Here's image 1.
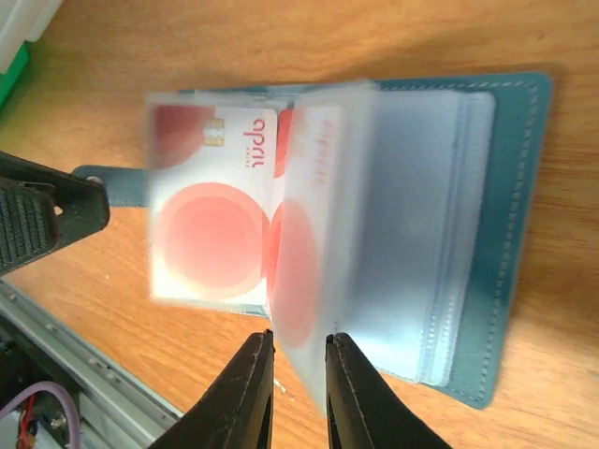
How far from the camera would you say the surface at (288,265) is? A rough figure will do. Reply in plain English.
Close to 5 inches.

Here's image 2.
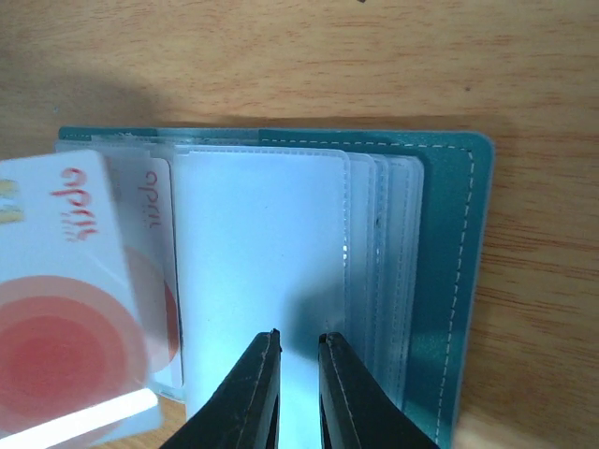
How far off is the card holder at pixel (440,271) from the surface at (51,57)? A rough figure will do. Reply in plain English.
Close to 7 inches.

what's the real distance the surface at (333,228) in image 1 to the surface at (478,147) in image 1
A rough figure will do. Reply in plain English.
Just about 2 inches.

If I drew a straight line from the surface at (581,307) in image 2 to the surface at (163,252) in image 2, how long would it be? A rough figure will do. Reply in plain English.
Estimated: 4 inches.

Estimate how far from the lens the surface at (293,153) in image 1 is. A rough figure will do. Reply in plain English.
Somewhere near 5 inches.

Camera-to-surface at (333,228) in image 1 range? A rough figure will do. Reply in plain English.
Maybe 4 inches.

